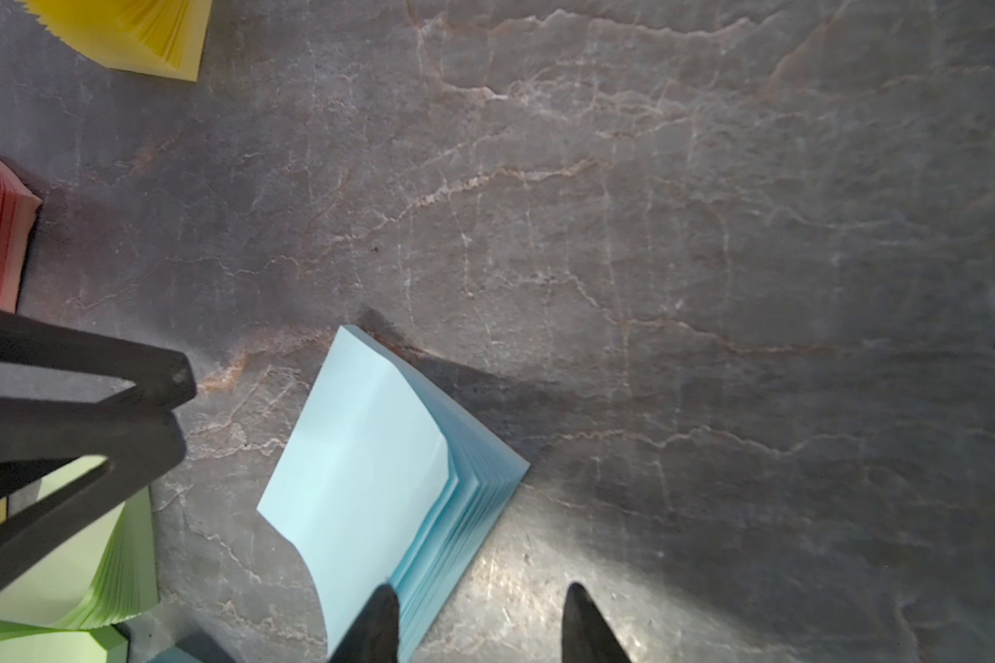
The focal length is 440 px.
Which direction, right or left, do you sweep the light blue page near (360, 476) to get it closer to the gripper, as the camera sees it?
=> right
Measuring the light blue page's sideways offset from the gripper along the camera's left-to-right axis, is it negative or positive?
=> negative
